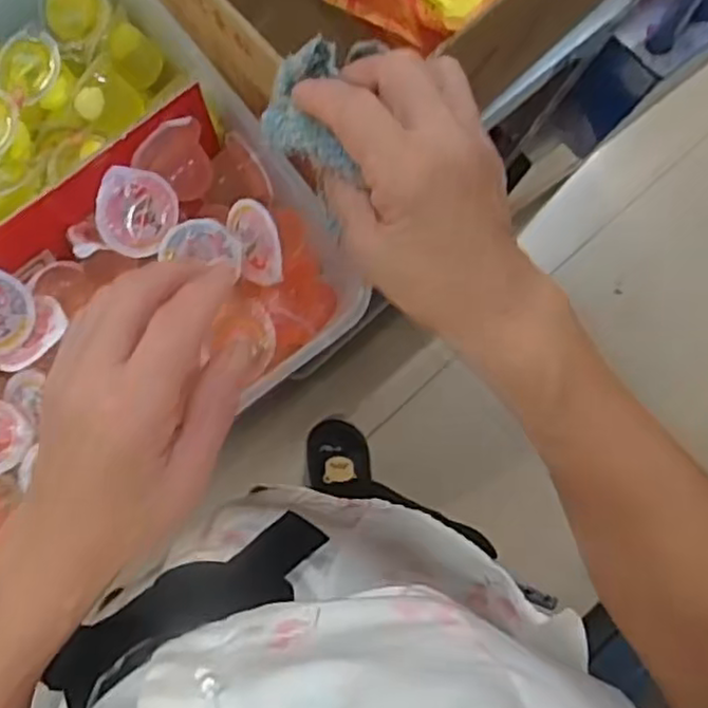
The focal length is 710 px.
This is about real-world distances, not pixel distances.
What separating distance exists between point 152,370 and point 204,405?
0.104 feet

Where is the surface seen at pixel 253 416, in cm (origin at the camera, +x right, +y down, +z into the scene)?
(-19.0, 11.3, 127.9)

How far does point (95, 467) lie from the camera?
10.68 inches

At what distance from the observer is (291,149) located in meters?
0.317

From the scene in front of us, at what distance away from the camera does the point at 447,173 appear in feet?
0.974

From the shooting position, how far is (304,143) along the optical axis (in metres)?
0.316

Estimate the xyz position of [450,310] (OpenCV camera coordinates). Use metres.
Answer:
(0.039, -0.019, 0.314)

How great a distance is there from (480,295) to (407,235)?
0.041 meters

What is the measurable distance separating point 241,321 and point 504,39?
0.746 feet

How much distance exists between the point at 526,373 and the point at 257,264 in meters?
0.169

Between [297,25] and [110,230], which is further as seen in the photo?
[297,25]

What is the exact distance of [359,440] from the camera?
128.2 cm

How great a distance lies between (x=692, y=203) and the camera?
1.722m

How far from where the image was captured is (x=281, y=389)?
1270mm

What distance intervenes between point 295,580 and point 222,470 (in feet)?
2.979

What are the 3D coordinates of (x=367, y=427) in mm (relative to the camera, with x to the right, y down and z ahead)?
(15, 128, 1277)

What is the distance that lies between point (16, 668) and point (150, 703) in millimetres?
68

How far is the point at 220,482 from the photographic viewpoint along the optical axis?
1.282m

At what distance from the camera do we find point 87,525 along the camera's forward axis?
0.911 ft
